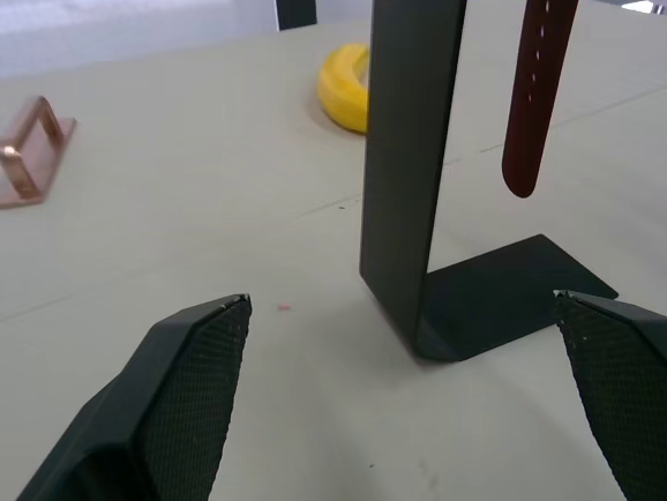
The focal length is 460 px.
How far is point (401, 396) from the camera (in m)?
0.186
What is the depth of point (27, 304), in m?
0.235
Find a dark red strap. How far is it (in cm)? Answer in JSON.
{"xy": [552, 5], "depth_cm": 12.6}
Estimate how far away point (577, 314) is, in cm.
9.1
